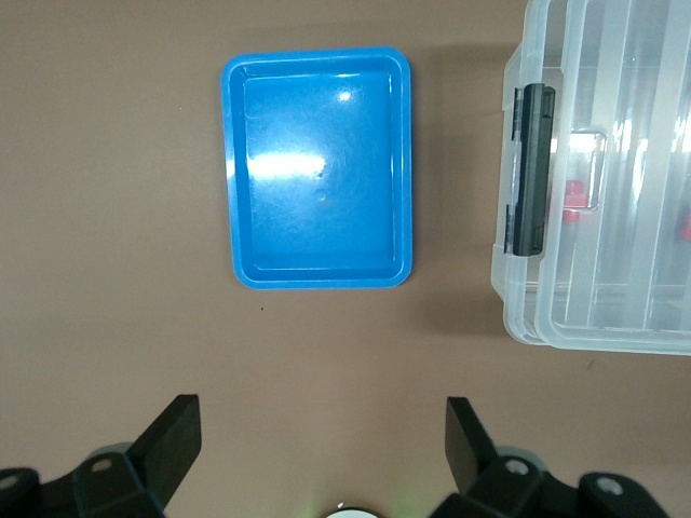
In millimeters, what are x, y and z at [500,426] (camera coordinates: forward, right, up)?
(671, 244, -263)

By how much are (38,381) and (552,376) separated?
2.775 ft

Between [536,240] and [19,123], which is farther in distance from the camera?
[19,123]

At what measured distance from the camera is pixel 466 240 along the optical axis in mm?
625

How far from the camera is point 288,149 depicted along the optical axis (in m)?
0.616

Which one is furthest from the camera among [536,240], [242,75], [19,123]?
[19,123]

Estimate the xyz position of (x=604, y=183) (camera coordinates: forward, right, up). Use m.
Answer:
(0.598, 0.368, 0.115)

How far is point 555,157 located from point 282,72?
0.381m

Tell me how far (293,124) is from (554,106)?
0.345 metres

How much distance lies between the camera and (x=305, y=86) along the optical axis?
60.0 cm

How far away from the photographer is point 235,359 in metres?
0.676

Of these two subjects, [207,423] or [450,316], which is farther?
[207,423]

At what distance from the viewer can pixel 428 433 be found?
679mm

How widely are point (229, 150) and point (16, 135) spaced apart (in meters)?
0.341

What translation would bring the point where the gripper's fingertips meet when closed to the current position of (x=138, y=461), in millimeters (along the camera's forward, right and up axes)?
(-50, -47, 8)

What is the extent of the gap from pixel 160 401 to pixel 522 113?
0.684m

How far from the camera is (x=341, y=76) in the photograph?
1.951ft

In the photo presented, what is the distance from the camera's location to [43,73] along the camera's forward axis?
617mm

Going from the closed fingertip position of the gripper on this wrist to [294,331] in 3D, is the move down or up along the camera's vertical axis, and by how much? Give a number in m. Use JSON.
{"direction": "down", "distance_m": 0.046}

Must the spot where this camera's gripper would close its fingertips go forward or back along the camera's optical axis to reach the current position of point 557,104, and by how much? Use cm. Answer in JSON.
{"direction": "forward", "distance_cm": 28.1}

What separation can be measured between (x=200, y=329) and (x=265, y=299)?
0.391 feet

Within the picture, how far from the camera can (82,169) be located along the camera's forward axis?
638 millimetres

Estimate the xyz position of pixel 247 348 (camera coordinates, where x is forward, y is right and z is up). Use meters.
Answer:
(0.672, -0.162, -0.136)

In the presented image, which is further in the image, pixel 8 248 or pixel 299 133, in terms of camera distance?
pixel 8 248

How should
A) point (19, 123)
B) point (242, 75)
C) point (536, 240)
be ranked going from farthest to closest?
point (19, 123) > point (242, 75) > point (536, 240)

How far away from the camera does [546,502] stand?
98 millimetres

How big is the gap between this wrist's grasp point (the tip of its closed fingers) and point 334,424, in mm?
560
